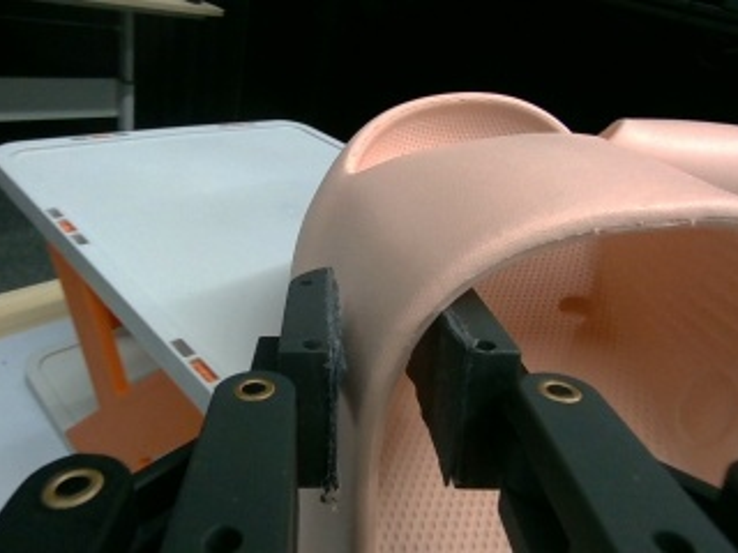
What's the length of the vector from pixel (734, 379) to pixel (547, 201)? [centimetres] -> 9cm
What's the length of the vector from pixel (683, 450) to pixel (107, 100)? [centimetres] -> 218cm
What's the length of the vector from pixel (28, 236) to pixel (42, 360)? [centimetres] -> 149cm
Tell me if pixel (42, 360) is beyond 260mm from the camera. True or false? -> true
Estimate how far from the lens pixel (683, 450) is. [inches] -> 6in
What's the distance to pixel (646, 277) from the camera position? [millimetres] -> 159mm
